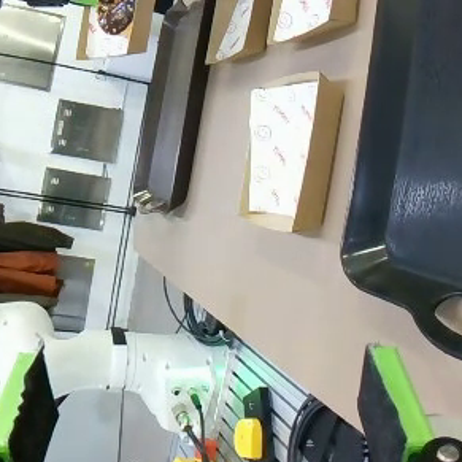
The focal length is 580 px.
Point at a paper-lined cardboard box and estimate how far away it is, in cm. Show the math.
Pixel: (302, 210)
Edges: (281, 231), (300, 73)
Size in pixels = sqrt((300 - 281)**2 + (231 - 73)**2) = 159 px
True size ~ 15.2 cm
Distance from the camera = focal length * true size / size in pixels = 580 * 15.2 / 159 = 55.4 cm
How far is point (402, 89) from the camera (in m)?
0.405
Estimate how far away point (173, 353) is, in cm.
100.4
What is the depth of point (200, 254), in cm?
79.3
